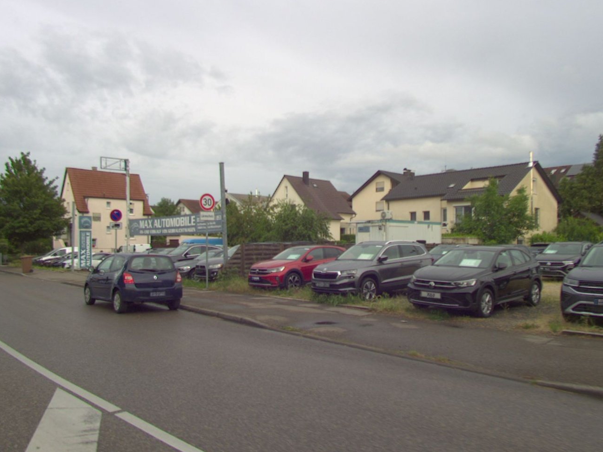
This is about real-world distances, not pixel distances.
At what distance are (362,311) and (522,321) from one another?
338 centimetres

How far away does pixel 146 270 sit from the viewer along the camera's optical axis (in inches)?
446

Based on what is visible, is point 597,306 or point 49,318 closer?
point 597,306

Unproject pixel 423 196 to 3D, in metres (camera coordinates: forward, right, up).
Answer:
(45.21, 11.74, 2.73)

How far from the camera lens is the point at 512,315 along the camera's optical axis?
9980 mm

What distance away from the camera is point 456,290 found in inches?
383

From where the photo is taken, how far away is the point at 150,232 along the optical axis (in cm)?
2136

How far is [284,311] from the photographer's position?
10779mm

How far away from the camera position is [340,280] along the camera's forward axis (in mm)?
12080

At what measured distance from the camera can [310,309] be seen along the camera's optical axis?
11083 millimetres

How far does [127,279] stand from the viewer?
10637 mm

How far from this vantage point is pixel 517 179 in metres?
39.7

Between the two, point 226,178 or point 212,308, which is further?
point 226,178

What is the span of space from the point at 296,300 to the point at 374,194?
56.4m

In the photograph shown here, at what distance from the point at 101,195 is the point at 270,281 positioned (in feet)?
155

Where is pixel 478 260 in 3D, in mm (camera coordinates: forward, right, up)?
(10805, 4064, -792)

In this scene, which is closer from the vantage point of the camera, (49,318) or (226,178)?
(49,318)

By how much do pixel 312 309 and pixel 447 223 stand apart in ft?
110

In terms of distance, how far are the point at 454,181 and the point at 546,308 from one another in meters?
35.6

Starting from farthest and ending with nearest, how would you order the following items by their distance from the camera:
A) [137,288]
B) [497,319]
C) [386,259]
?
[386,259] → [137,288] → [497,319]

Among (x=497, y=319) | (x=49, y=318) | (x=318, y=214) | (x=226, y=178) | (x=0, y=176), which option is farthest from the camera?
(x=318, y=214)

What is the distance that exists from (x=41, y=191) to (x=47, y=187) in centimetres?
75

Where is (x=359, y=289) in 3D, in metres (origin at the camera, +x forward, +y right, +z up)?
(12.04, 1.49, -1.60)
